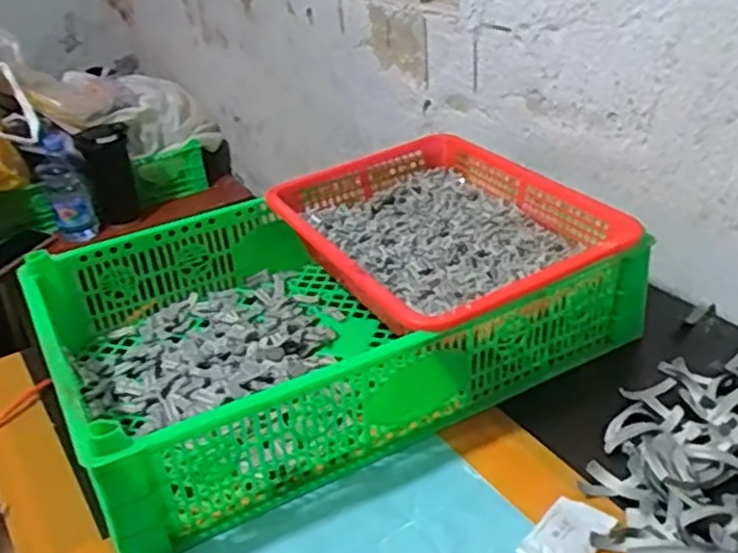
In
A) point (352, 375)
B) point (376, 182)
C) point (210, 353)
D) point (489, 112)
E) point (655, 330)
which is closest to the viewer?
point (352, 375)

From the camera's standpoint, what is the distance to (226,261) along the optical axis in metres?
0.73

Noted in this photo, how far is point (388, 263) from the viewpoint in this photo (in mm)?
704

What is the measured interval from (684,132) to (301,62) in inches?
28.25

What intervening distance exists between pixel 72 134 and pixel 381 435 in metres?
1.00

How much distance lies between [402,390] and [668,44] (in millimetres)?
383

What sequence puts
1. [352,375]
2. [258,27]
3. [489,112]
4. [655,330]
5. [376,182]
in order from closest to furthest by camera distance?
[352,375] < [655,330] < [376,182] < [489,112] < [258,27]

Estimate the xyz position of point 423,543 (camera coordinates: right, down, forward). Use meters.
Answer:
(0.036, 0.174, 0.484)

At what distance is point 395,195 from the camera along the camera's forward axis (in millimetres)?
780

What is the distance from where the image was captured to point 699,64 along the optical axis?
2.067 ft

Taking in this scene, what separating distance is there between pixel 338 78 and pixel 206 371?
675mm

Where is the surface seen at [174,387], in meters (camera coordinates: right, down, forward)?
(-0.155, 0.089, 0.591)

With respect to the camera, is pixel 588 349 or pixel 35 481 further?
pixel 588 349

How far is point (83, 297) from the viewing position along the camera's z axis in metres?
0.67

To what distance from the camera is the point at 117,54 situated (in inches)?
67.64

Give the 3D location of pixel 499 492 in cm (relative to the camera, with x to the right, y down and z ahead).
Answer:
(9.0, 15.0, 51.3)

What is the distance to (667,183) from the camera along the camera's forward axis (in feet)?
2.28

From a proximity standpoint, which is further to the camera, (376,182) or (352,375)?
(376,182)

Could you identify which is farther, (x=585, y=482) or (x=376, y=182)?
(x=376, y=182)

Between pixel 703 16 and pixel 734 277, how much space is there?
8.96 inches

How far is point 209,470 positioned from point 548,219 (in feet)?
1.27

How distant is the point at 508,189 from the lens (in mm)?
738

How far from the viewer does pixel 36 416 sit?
615mm
